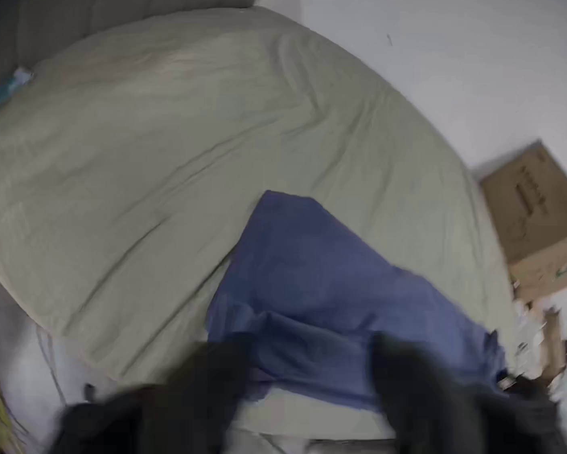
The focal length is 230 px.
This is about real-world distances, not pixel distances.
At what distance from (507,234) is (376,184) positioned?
98.2 centimetres

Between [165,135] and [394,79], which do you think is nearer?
[165,135]

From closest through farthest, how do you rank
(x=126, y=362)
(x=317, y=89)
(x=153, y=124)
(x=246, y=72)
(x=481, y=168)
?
(x=126, y=362) < (x=153, y=124) < (x=246, y=72) < (x=317, y=89) < (x=481, y=168)

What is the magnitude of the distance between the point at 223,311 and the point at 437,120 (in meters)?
1.238

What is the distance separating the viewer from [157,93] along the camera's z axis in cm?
21.9

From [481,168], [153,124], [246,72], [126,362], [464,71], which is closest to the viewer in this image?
[126,362]

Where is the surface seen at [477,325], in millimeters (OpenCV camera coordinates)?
(362, 184, 295)

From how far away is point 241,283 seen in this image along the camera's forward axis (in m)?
0.170

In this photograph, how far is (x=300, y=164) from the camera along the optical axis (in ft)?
0.862

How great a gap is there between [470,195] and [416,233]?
622 mm

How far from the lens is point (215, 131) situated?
229 millimetres

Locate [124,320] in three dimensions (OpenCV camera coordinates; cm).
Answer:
(-10.9, 6.0, 12.2)

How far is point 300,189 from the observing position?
9.55 inches

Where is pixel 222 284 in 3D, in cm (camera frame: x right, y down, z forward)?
(-4.5, 4.2, 16.3)

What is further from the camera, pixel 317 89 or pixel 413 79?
pixel 413 79

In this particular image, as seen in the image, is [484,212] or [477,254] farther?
[484,212]

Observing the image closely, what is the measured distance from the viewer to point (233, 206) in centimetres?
19.8

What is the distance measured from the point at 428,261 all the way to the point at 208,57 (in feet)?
1.583

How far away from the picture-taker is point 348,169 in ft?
1.001

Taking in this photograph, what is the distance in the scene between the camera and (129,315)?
12.5 centimetres

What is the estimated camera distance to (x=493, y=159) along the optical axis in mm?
873

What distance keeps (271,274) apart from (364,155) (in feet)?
0.872

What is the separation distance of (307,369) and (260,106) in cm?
30.8
